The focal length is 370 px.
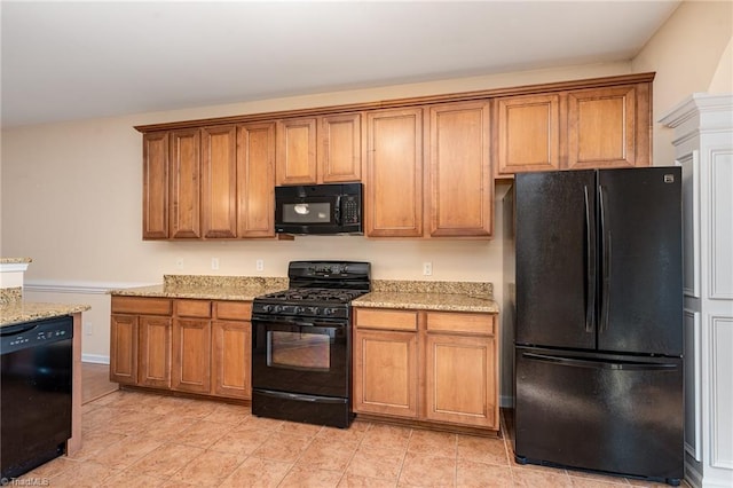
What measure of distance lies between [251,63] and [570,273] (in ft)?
8.96

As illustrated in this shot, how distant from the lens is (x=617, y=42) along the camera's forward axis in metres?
2.60

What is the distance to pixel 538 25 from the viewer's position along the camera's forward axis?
2393 mm

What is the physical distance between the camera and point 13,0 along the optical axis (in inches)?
84.9

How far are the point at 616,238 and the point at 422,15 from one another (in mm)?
1764

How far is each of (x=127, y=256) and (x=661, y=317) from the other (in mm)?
4790

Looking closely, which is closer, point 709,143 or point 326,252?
point 709,143

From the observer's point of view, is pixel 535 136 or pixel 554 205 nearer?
pixel 554 205

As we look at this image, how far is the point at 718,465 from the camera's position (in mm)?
1953

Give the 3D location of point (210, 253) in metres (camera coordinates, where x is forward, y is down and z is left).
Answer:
(3.86, 0.10, 1.62)

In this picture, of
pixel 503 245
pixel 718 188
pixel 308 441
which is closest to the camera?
pixel 718 188

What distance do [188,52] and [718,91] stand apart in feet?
10.9

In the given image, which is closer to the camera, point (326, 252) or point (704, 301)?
point (704, 301)

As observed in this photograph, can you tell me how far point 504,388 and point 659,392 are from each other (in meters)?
1.21

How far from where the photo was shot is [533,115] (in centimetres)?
267

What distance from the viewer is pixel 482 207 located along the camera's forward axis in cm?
276

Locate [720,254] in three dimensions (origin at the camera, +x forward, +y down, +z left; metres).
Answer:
(1.97, 0.06, -1.88)

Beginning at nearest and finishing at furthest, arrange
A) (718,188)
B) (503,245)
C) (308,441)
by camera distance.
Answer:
(718,188), (308,441), (503,245)

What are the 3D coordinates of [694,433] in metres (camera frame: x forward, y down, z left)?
(2.06, 1.05, -1.82)

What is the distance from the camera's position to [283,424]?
2803mm

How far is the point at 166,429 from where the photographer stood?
2.71m

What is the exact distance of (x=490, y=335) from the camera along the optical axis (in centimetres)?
251

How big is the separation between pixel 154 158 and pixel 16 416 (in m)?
2.34
